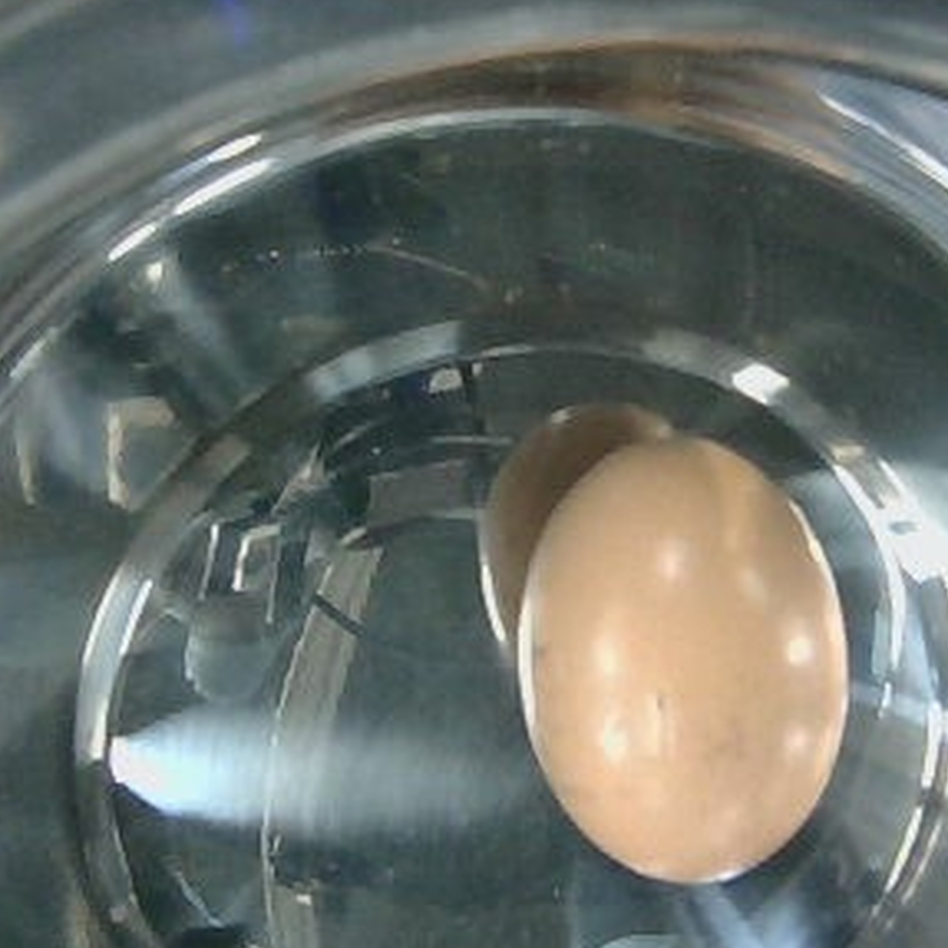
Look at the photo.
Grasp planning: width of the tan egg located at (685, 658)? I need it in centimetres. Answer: Approx. 4 centimetres
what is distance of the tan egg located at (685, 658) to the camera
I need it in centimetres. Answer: Approx. 20 centimetres
